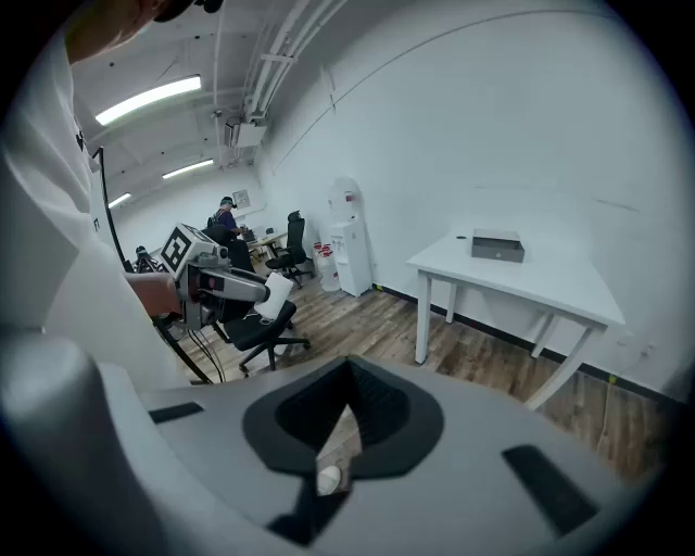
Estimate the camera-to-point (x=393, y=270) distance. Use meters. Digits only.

1.36

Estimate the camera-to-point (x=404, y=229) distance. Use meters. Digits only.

1.11

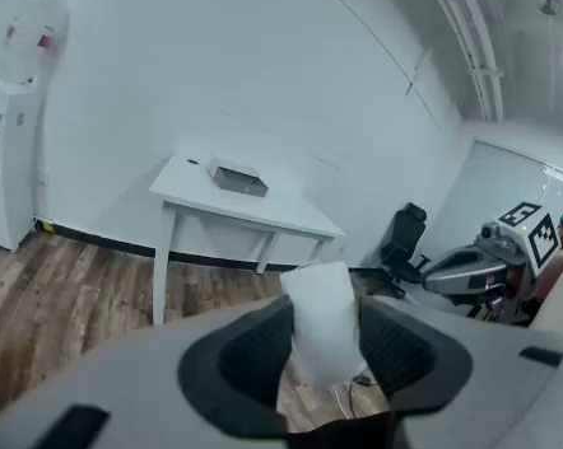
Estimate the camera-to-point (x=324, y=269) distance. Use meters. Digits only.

0.11

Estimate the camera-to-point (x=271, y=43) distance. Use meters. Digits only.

0.72

